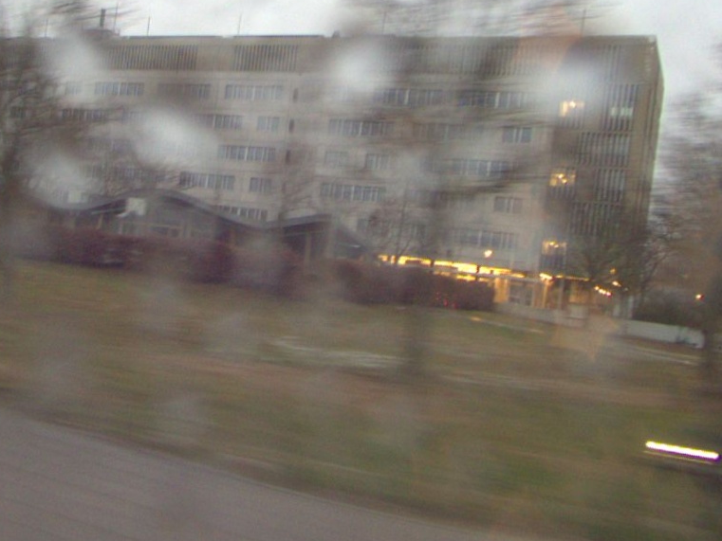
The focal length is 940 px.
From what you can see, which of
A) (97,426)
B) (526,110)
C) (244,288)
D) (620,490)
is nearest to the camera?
(97,426)

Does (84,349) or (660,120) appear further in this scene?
(660,120)

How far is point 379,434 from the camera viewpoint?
9.95 m

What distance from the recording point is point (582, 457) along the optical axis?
1128 cm

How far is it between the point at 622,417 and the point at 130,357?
8.20 meters

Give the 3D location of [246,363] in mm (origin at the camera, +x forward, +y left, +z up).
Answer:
(15840, 1962, -1532)

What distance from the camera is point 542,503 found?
804 cm

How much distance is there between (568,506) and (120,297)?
85.6 ft

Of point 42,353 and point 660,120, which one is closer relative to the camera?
point 42,353

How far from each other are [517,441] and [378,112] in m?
8.89

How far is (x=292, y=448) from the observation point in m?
8.21

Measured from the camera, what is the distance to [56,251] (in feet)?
142

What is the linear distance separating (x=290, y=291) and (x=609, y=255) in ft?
125

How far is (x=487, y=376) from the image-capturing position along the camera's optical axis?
871 inches

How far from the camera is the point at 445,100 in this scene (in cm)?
1669

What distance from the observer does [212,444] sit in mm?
7731

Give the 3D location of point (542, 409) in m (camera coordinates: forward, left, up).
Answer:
(15.91, -2.84, -2.17)

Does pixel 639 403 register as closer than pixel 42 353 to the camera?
No

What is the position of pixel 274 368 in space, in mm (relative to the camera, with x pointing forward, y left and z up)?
(15856, 1474, -1592)

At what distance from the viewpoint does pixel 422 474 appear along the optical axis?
8.17 meters

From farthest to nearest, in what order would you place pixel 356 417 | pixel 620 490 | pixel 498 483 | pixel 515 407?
pixel 515 407
pixel 356 417
pixel 620 490
pixel 498 483

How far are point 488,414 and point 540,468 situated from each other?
13.6 ft

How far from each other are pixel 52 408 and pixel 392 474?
3015mm
